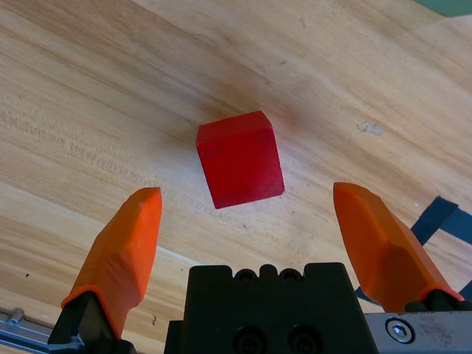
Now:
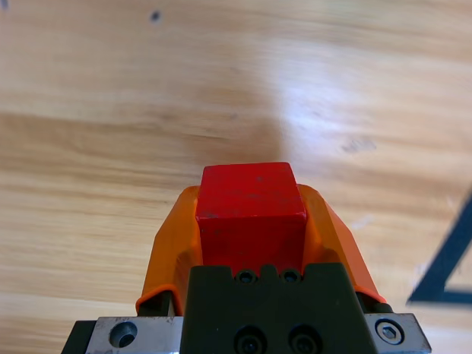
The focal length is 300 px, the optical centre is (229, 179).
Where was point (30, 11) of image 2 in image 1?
out of view
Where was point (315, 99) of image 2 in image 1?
[351, 74]
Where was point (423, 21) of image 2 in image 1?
[446, 43]
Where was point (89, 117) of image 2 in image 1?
[159, 10]
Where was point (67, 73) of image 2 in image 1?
out of view
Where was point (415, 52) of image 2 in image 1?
[433, 66]
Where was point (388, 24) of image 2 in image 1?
[423, 35]
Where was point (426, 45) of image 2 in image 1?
[442, 63]
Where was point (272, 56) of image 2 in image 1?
[335, 23]
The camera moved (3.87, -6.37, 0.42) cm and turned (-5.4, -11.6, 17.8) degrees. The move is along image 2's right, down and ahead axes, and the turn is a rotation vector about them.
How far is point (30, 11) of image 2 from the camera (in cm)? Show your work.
In image 1: out of view, so can't triangulate
Estimated depth ≈ 13.4 cm
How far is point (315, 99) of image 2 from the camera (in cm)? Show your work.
In image 1: (351, 74)
Lens distortion: small
Without the rotation = (351, 74) rotated by (5.4, 11.6, -17.8) degrees = (386, -20)
Disparity in y = -20 - 99 = -119 px
Pixels from centre = -20 - 179 = -199 px
Depth = (focal length · move down - pixels from centre · move ahead) / disparity = (300 · (-6.37) - (-199) · 0.42) / (-119) = (-1911 - (-83.58)) / (-119) = -1827.42 / (-119) = 15.4 cm
